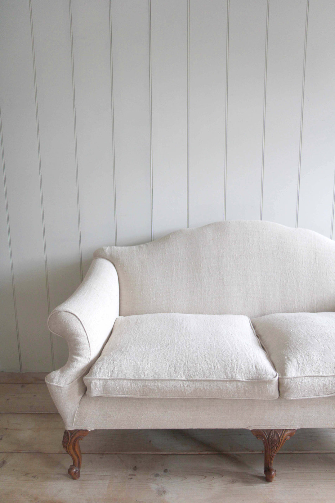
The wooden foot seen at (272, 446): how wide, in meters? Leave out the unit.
0.11
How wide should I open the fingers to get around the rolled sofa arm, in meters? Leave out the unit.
0.20
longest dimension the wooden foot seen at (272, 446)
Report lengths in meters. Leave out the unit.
0.17
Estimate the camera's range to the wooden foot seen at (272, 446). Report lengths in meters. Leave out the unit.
1.23
